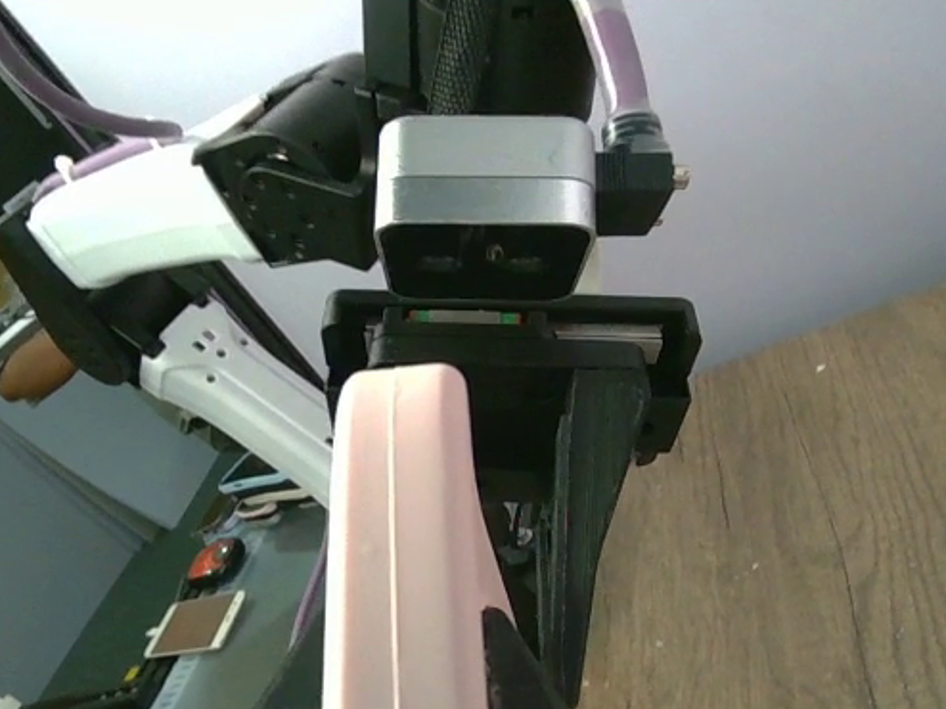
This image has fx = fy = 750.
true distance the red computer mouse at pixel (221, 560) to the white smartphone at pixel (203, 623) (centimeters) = 9.0
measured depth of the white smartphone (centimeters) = 85.5
